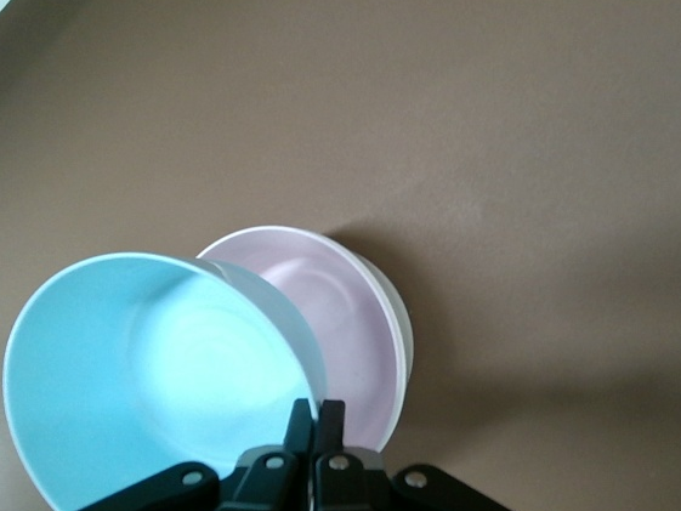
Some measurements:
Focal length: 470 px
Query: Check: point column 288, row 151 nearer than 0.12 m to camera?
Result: no
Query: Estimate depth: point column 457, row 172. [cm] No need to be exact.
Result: about 22 cm
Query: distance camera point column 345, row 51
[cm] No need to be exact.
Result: about 25 cm
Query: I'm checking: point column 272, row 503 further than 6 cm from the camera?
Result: yes
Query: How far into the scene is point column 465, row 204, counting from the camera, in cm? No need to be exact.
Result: about 22 cm
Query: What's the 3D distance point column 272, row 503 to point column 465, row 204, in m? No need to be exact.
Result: about 0.16 m
